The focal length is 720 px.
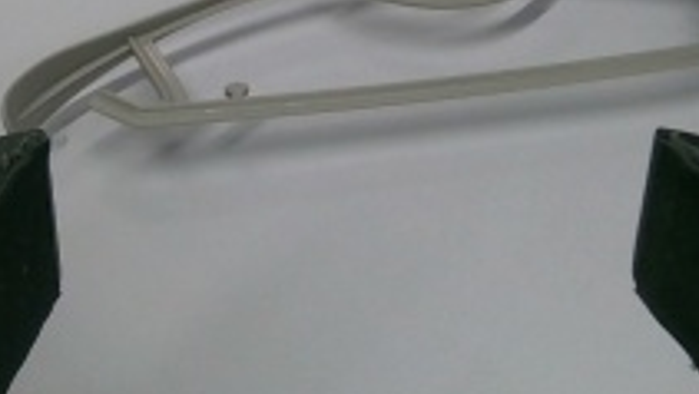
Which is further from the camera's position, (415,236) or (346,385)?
(415,236)

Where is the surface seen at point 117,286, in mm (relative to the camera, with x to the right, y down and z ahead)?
(-83, 32, 254)

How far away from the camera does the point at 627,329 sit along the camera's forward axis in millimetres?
260

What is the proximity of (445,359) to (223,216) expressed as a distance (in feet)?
0.315

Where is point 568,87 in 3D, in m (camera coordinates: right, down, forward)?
(0.098, -0.050, 0.333)

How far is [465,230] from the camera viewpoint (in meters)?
0.280

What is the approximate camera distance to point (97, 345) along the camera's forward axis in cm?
24.0

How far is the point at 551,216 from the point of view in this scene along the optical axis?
0.287 metres

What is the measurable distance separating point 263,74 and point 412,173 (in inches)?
3.35

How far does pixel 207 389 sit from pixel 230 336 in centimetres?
2.0

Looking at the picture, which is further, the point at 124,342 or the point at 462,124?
the point at 462,124

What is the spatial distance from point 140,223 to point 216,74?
8.7 centimetres

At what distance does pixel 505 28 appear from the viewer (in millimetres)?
356

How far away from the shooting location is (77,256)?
260 millimetres

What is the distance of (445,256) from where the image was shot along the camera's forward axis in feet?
0.895

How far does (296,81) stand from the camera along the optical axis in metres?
0.324

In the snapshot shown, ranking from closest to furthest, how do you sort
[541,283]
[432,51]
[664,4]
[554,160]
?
[541,283], [554,160], [432,51], [664,4]
